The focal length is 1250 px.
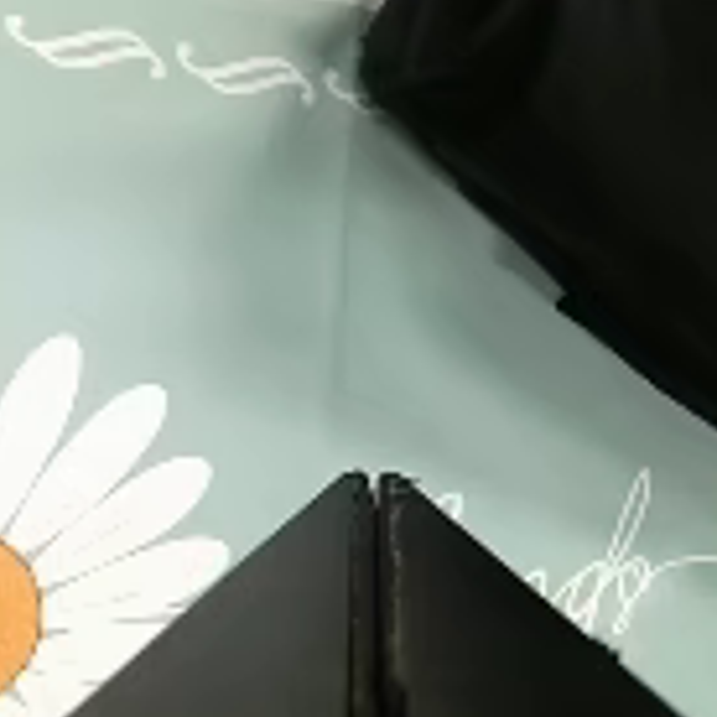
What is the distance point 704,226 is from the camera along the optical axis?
330 millimetres

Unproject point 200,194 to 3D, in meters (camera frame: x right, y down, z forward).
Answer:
(-0.033, -0.034, 0.261)

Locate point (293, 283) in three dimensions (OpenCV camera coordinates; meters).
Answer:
(-0.014, -0.017, 0.275)

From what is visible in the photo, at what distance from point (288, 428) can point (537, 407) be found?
7.2 centimetres

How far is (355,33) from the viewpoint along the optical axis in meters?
0.276

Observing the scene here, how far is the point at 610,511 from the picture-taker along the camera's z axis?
0.334 meters

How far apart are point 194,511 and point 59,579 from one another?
0.031 m

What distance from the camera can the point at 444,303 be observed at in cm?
29.7

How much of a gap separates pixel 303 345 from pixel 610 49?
10.7cm

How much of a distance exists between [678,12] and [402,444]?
131 millimetres

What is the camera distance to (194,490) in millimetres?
268

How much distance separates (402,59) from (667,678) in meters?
0.191

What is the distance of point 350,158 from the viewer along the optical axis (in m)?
0.279

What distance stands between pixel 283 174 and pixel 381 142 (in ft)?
0.086

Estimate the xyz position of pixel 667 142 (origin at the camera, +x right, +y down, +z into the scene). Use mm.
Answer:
(80, -56, 318)

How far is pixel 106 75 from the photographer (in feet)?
0.811

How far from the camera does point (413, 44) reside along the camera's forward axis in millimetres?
278

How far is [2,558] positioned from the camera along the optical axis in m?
0.247
